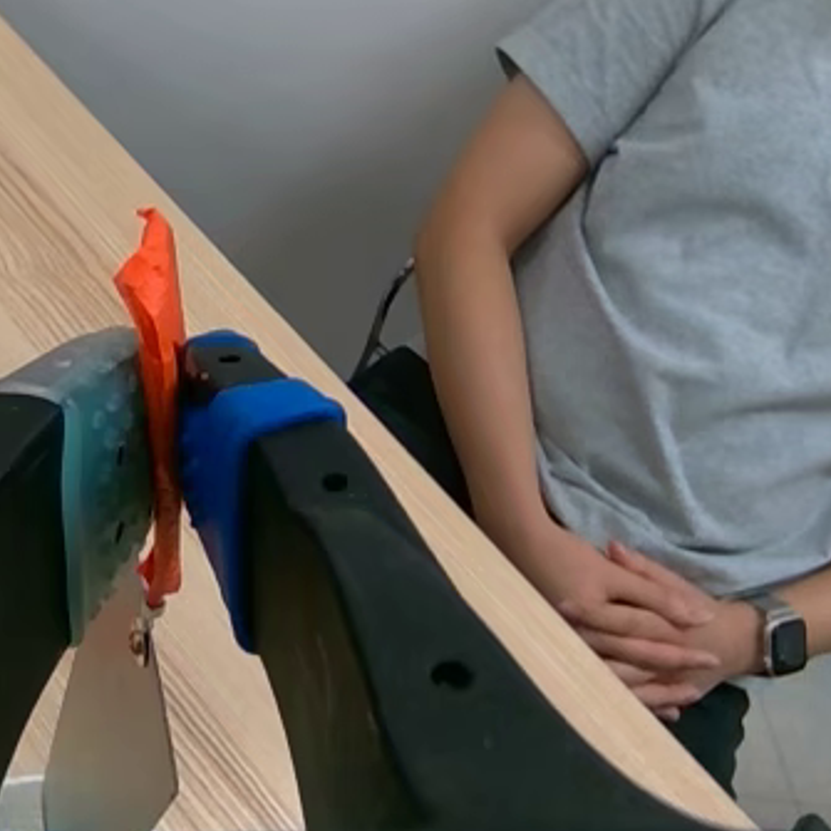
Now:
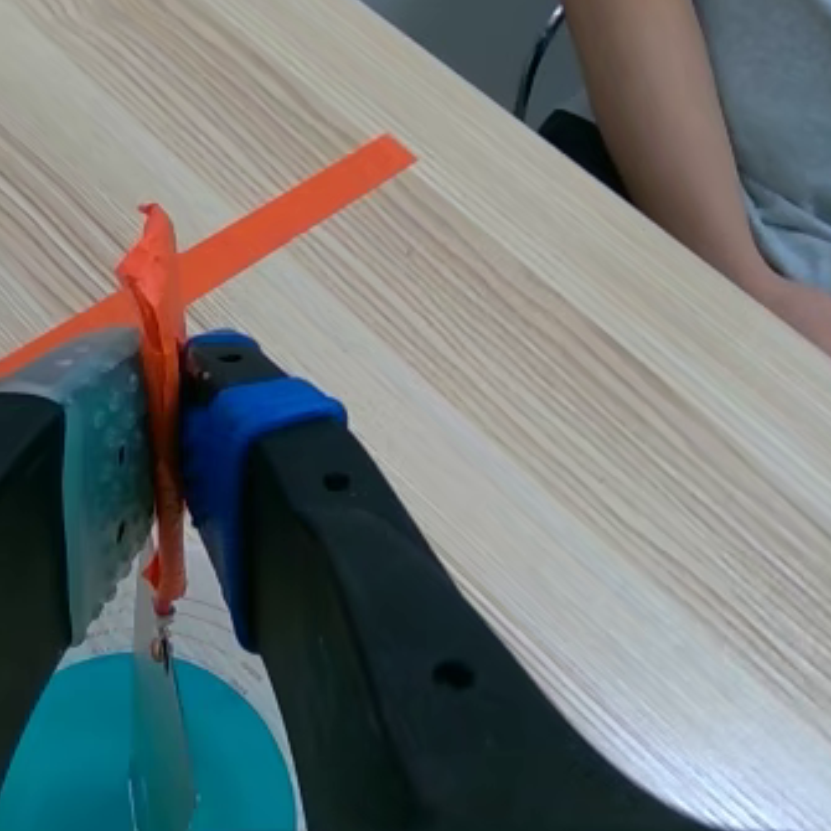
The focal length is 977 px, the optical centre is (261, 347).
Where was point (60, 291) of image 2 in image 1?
out of view
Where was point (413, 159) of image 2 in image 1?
hidden
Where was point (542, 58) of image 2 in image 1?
[393, 299]
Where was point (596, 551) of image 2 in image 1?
hidden
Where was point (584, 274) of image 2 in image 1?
hidden
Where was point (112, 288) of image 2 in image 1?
hidden
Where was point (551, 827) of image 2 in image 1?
on the gripper
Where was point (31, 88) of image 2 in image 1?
out of view
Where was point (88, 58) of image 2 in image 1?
[21, 313]
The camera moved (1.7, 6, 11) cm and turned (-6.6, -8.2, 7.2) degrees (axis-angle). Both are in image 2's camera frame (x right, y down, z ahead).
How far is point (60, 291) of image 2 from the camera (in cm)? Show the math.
Match in image 1: out of view, so can't triangulate
Depth by eye ≈ 35.2 cm
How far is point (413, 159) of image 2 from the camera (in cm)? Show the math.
Match in image 1: hidden, so can't triangulate
Depth by eye ≈ 42.6 cm
